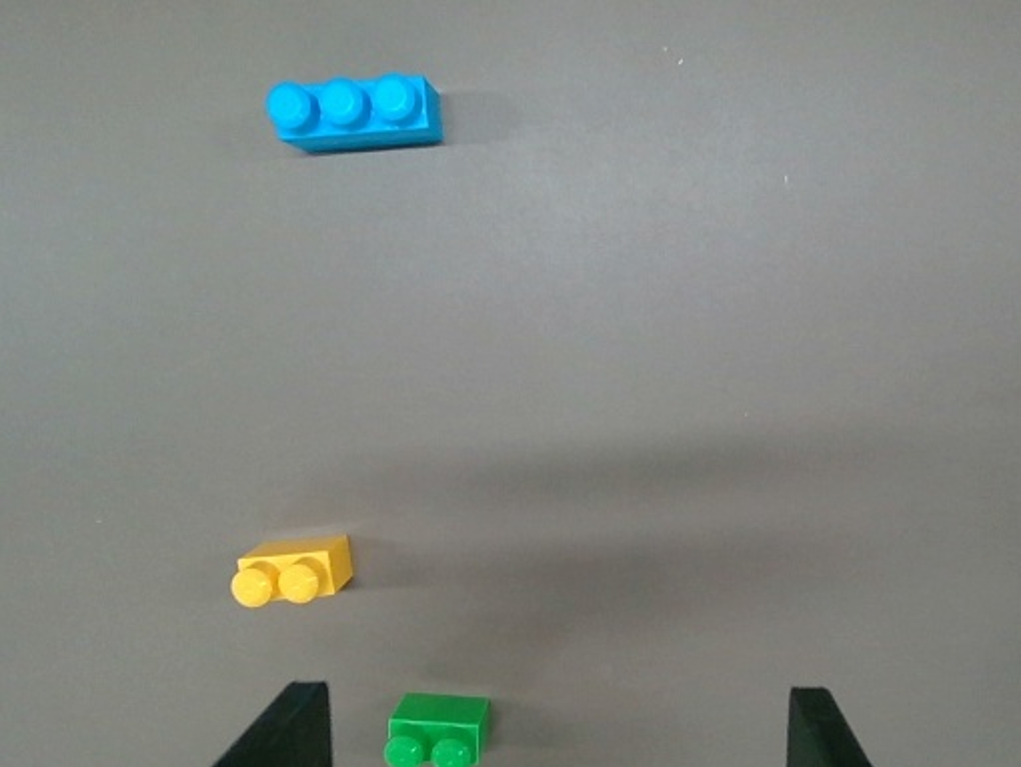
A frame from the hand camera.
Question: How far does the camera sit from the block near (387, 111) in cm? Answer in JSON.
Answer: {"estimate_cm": 45.9}

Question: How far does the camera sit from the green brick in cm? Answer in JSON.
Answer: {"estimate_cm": 52.6}

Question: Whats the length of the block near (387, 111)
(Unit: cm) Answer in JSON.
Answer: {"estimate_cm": 9.9}

